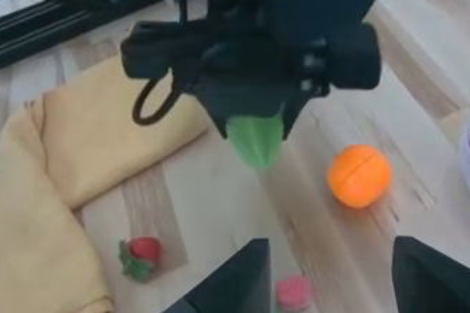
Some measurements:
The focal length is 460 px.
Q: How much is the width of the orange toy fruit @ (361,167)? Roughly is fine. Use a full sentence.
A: Side to side, the width of the orange toy fruit @ (361,167) is about 52 mm.
